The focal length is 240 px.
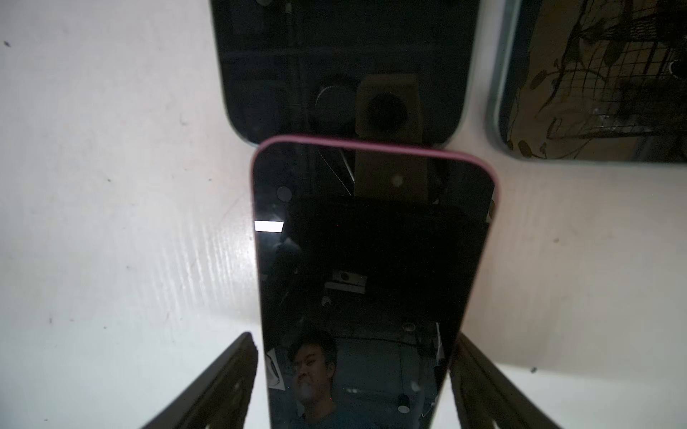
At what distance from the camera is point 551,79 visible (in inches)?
2.39

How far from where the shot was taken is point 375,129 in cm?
7.0

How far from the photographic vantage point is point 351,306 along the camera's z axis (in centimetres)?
7.9

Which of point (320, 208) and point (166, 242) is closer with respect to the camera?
point (320, 208)

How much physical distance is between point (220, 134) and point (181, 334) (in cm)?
9.4

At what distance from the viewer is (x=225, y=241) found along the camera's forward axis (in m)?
0.096

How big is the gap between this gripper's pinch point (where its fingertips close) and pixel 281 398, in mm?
34

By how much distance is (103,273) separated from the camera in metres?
0.110

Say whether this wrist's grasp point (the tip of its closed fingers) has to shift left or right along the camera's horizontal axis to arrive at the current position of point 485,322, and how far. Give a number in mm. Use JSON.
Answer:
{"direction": "right", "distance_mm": 51}

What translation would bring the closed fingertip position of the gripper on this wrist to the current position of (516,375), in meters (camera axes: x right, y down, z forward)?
(0.066, 0.012, 0.002)

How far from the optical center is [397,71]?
0.213 ft

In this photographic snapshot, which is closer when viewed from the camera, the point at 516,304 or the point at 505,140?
the point at 505,140

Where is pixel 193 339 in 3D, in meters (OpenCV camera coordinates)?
(-0.076, 0.059, 0.115)

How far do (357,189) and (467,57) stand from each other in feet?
0.139

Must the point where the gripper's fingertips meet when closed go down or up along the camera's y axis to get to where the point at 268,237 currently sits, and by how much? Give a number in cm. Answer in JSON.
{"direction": "up", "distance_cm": 4.1}

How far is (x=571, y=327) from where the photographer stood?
8.7 cm

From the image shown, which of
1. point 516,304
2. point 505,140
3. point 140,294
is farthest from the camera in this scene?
point 140,294

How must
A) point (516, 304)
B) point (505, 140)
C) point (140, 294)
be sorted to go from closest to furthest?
1. point (505, 140)
2. point (516, 304)
3. point (140, 294)

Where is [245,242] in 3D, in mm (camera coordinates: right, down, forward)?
(-42, 13, 95)

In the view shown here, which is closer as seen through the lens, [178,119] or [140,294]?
[178,119]

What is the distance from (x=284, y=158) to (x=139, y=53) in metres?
0.062

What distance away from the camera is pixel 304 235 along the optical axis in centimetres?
7.4

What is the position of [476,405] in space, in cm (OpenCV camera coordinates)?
(3.9, 5.8, 7.5)

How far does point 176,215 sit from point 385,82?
9.1 centimetres

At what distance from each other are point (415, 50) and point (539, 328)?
0.099m

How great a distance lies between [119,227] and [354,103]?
10.9 cm

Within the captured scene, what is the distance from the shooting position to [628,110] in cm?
6.1
